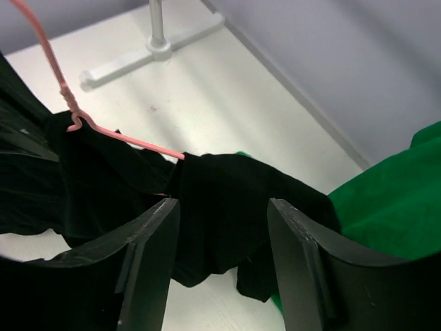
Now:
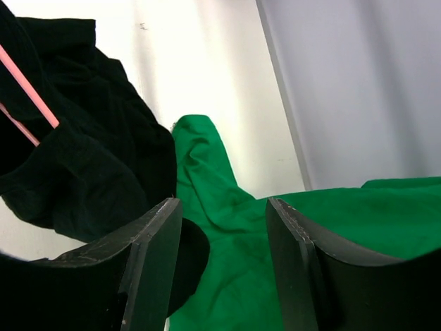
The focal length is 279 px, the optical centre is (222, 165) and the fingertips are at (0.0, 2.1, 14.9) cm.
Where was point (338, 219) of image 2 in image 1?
[403, 188]
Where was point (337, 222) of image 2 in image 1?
[403, 191]
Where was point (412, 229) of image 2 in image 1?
out of view
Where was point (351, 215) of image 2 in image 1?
[413, 179]
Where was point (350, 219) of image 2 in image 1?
[414, 184]
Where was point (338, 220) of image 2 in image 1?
[403, 189]
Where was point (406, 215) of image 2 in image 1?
out of view
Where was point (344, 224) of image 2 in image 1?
[411, 191]
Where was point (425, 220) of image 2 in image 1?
out of view
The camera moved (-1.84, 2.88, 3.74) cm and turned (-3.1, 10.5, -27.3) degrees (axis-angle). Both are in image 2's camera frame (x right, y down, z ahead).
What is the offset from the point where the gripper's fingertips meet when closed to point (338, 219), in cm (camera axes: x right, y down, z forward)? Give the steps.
Match in image 1: (403, 188)
Lens distortion: small
With the camera's turn undone = (403, 188) rotated by (3.1, -10.5, 27.3) degrees = (314, 234)
Parallax in x = 314 - 338 = -24 px
Pixels from centre = 314 - 222 = 92 px
Depth = (focal length * move right - pixels from centre * move ahead) / parallax = (279 * (-1.84) - 92 * 3.74) / (-24) = (-513.36 - 344.08) / (-24) = -857.44 / (-24) = 35.7 cm
Right of the camera = (x - centre x) * depth / focal length = (338 - 222) * 35.7 / 279 = 14.8 cm
Down from the camera = (y - centre y) * depth / focal length = (219 - 165) * 35.7 / 279 = 6.9 cm
Offset = (right, down, depth) - fingertips = (14.8, 6.9, 35.7) - (0.0, 2.1, 14.9) = (14.8, 4.8, 20.8) cm
Would the fingertips close on that exact spot? no
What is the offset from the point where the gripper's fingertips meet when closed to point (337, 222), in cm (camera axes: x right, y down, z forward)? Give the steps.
Match in image 1: (403, 191)
Lens distortion: small
With the camera's turn undone = (403, 191) rotated by (3.1, -10.5, 27.3) degrees = (313, 236)
Parallax in x = 313 - 337 = -24 px
Pixels from centre = 313 - 222 = 91 px
Depth = (focal length * move right - pixels from centre * move ahead) / parallax = (279 * (-1.84) - 91 * 3.74) / (-24) = (-513.36 - 340.34) / (-24) = -853.7 / (-24) = 35.6 cm
Right of the camera: about 14.8 cm
Down from the camera: about 7.4 cm
Offset = (right, down, depth) - fingertips = (14.8, 7.4, 35.6) - (0.0, 2.1, 14.9) = (14.8, 5.3, 20.7) cm
Would the fingertips close on that exact spot? no
